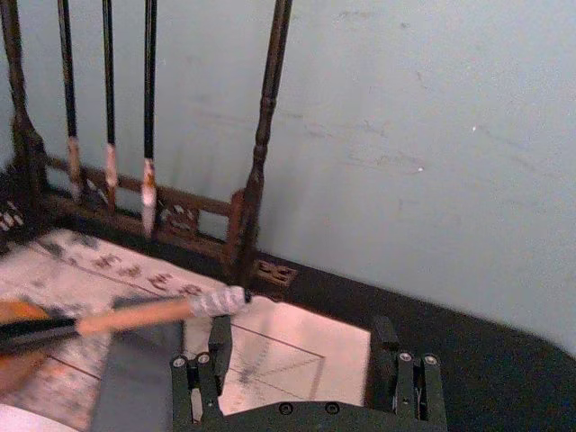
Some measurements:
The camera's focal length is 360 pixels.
- farther from camera: the brush located at 136,315 than the point at 550,205? Reply YES or NO.
- NO
- Estimate how far from the lens the point at 208,101 is.
- 418 mm
- At what distance from the camera does the point at 100,387 appear?
- 193 mm
